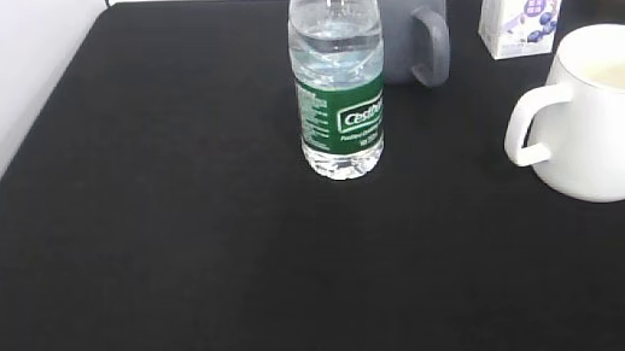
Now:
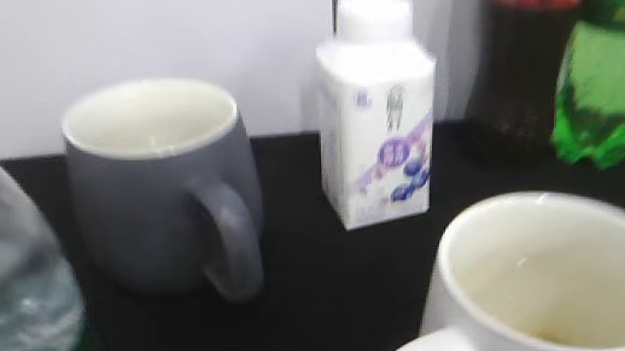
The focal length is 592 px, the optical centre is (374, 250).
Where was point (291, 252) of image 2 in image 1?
[458, 70]
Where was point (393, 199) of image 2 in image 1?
[528, 41]
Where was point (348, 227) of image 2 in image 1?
[495, 58]
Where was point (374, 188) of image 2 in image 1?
[517, 31]
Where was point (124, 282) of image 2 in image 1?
hidden
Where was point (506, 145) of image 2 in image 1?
[615, 10]
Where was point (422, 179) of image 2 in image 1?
[550, 28]
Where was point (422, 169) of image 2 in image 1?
[552, 20]
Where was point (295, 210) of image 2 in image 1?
[459, 46]
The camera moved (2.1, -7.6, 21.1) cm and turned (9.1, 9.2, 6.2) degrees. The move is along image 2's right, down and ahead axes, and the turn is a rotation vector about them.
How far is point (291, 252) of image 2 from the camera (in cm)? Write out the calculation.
Same point in image 1: (458, 70)
Lens distortion: small
With the camera's turn undone = (458, 70) rotated by (-9.1, -9.2, -6.2) degrees = (347, 167)
Disparity in y = 167 - 252 = -85 px
Pixels from centre = 167 - 250 = -83 px
Depth = (focal length · move down - pixels from centre · move ahead) / disparity = (592 · (-7.6) - (-83) · 21.1) / (-85) = (-4499.2 - (-1751.3)) / (-85) = -2747.9 / (-85) = 32.3 cm
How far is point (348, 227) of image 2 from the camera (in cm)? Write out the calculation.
Same point in image 1: (495, 58)
Lens distortion: small
With the camera's turn undone = (495, 58) rotated by (-9.1, -9.2, -6.2) degrees = (380, 154)
Disparity in y = 154 - 227 = -73 px
Pixels from centre = 154 - 250 = -96 px
Depth = (focal length · move down - pixels from centre · move ahead) / disparity = (592 · (-7.6) - (-96) · 21.1) / (-73) = (-4499.2 - (-2025.6)) / (-73) = -2473.6 / (-73) = 33.9 cm
